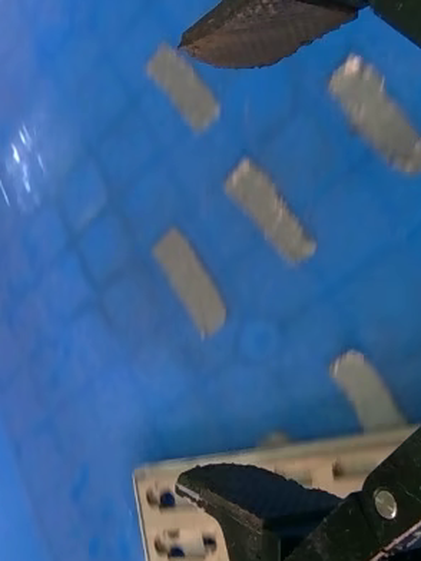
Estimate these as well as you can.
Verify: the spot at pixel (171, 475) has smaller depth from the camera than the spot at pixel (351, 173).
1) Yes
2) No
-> 2)
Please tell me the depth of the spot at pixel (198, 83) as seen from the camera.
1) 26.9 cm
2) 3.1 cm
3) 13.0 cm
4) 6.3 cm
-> 1)
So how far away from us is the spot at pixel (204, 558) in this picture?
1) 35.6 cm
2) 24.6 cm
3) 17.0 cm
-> 2)
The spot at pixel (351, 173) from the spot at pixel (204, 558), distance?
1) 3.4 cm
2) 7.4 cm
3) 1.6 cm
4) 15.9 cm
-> 4)
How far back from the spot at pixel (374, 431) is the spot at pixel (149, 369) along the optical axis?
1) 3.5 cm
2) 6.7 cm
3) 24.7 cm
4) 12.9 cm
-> 2)
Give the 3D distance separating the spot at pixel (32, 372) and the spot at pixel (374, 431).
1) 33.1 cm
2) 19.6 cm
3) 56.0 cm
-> 2)
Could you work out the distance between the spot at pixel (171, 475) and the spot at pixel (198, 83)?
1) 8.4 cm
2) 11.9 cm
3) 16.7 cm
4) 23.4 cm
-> 3)
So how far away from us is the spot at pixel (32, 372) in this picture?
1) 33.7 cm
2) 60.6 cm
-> 1)
